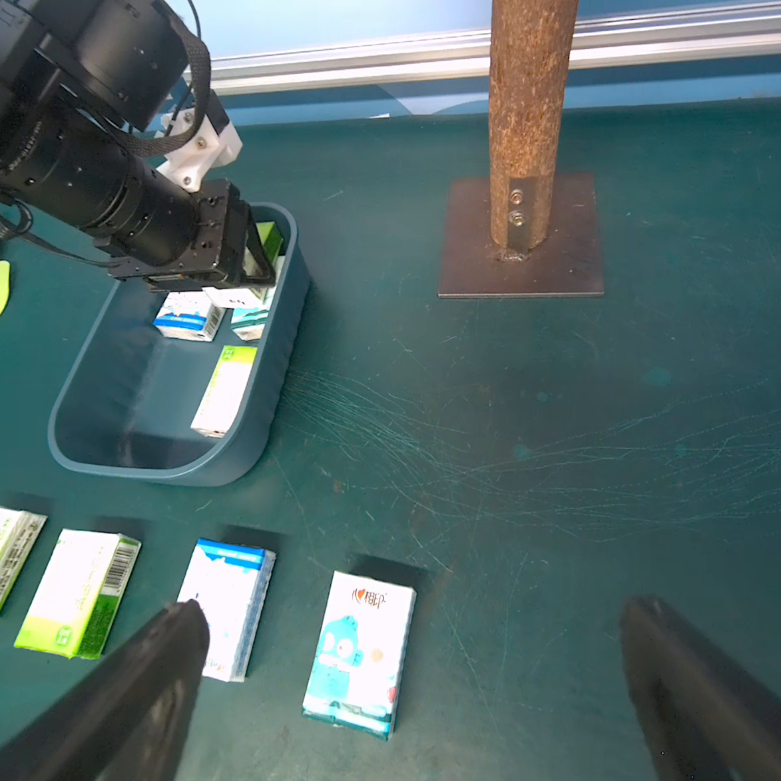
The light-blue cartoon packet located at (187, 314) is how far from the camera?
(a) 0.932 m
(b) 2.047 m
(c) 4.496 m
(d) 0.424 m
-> (d) 0.424 m
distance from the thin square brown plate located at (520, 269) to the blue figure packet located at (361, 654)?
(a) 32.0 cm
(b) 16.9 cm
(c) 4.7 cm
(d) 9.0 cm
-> (a) 32.0 cm
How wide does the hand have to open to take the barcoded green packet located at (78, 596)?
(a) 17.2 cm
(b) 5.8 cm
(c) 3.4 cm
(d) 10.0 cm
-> (b) 5.8 cm
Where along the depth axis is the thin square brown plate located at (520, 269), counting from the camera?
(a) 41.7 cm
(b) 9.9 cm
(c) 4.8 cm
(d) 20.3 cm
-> (a) 41.7 cm
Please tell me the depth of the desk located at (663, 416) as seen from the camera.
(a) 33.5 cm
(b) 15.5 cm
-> (a) 33.5 cm
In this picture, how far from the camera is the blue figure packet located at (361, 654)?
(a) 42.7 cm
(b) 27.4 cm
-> (b) 27.4 cm
